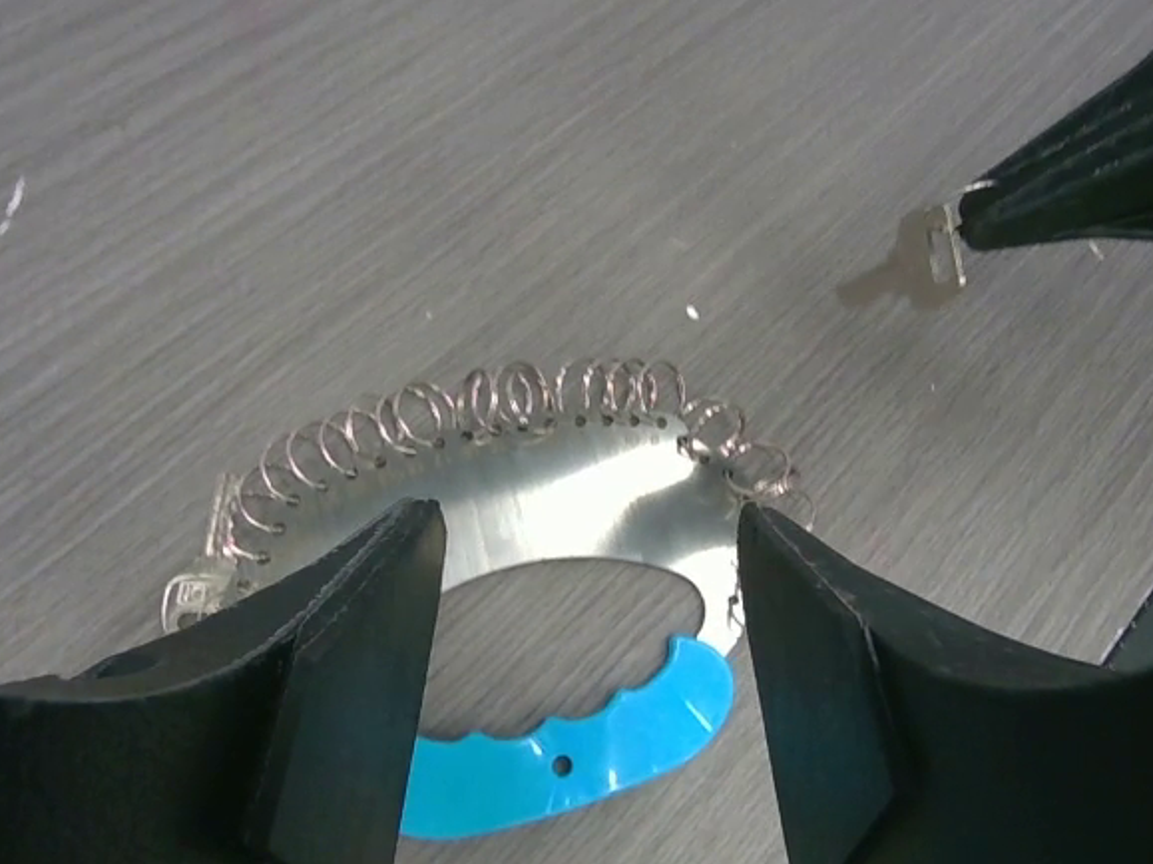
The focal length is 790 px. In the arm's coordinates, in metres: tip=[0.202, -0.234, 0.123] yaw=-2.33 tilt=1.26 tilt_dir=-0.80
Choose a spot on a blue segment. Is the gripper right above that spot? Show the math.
Blue segment: pixel (474, 785)
Going straight down, the gripper lands at: (547, 609)
Offset right in the image ≈ -0.020 m
Offset up in the image ≈ -0.050 m
Image right, in the arm's axes = (cos(yaw), sin(yaw)) = (cos(-2.33), sin(-2.33)) = (-0.688, -0.725)
Image up, in the arm's axes = (-sin(yaw), cos(yaw)) = (0.725, -0.688)
Move = offset right * image right + offset up * image up = -0.020 * (-0.688, -0.725) + (-0.050) * (0.725, -0.688) = (-0.022, 0.049) m
New position = tip + move = (0.202, -0.234) + (-0.022, 0.049) = (0.180, -0.185) m
Length of the move = sqrt((-0.022)^2 + 0.049^2) = 0.054 m
Lined up (within 0.02 m)? 0.054 >= 0.02, so no
